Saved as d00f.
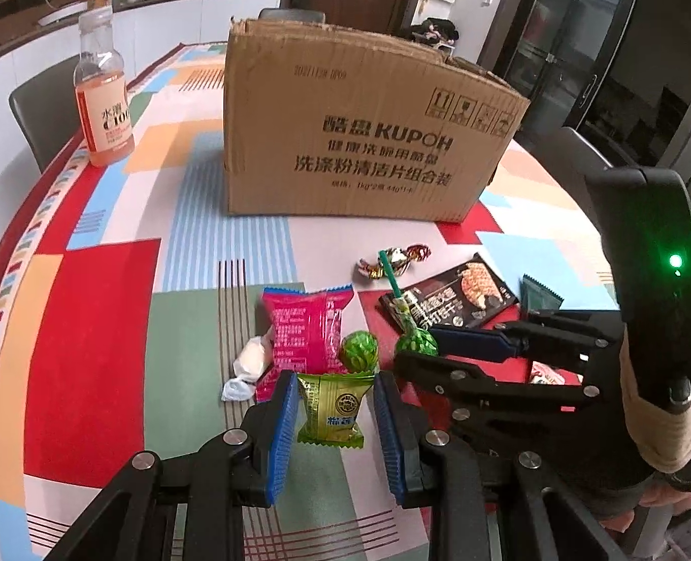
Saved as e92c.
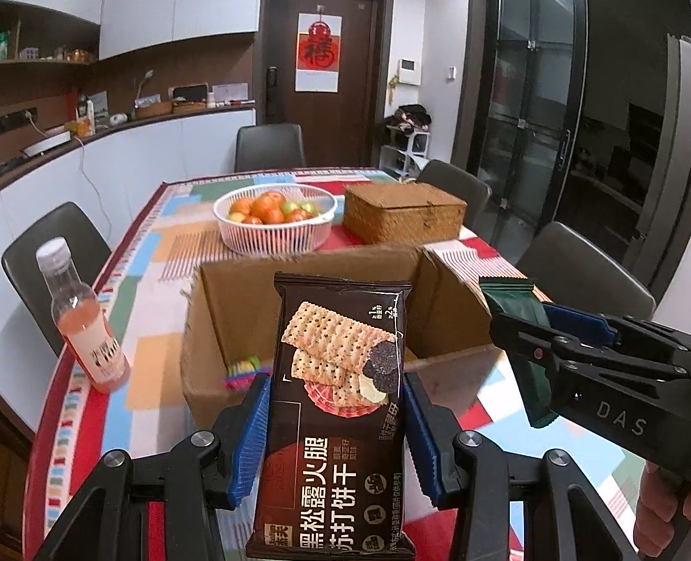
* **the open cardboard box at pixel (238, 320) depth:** 12.2 inches
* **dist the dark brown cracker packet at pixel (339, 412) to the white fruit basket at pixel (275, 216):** 19.8 inches
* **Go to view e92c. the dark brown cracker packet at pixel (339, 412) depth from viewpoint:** 4.2 inches
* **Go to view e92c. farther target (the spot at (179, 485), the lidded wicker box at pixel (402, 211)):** the lidded wicker box at pixel (402, 211)
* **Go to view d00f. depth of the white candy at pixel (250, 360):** 6.6 inches
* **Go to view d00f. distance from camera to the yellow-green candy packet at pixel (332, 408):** 4.6 inches
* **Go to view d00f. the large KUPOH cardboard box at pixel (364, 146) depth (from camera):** 8.5 inches
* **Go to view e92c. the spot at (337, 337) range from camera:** 4.8 inches
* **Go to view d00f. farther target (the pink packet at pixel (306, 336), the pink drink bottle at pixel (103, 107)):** the pink drink bottle
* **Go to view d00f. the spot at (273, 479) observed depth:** 2.5 inches
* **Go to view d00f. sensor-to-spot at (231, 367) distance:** 6.8 inches
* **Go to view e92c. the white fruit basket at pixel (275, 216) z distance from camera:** 22.2 inches
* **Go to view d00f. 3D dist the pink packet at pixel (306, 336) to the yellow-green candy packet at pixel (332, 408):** 2.2 inches
